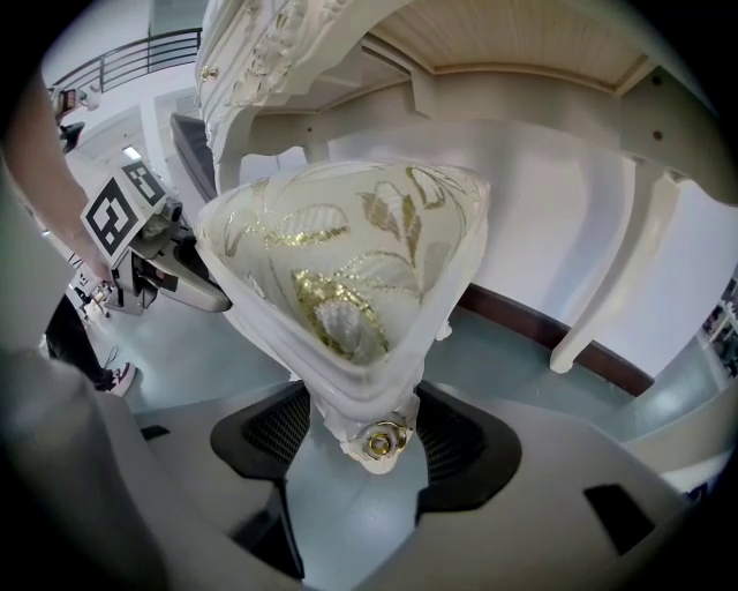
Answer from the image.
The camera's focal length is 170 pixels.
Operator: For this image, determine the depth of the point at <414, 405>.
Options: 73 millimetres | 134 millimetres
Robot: 73 millimetres
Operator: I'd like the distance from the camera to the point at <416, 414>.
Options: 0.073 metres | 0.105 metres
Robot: 0.073 metres
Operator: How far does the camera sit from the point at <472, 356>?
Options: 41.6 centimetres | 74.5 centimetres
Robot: 41.6 centimetres
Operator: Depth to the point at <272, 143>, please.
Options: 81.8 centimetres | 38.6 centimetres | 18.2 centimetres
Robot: 38.6 centimetres
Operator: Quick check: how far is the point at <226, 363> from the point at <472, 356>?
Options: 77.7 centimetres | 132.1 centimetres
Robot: 77.7 centimetres
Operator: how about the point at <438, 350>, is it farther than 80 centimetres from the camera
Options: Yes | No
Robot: No
